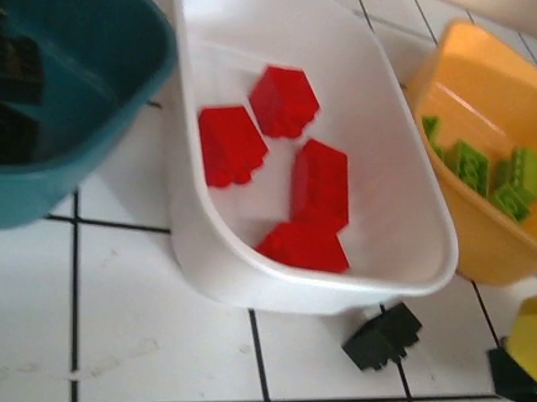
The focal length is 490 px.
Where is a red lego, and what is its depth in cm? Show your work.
Pixel: (282, 99)
Edge pixels: (267, 67), (298, 135)
Apparent size = √((298 - 267)² + (135 - 67)²) = 75 px
Actual size ≈ 5.2 cm
Depth = focal length × actual size / apparent size = 490 × 5.2 / 75 = 34.0 cm
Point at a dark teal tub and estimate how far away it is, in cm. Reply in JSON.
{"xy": [104, 37], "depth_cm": 29.1}
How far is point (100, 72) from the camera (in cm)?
30.5
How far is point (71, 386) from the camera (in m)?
0.222
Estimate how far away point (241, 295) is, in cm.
25.2
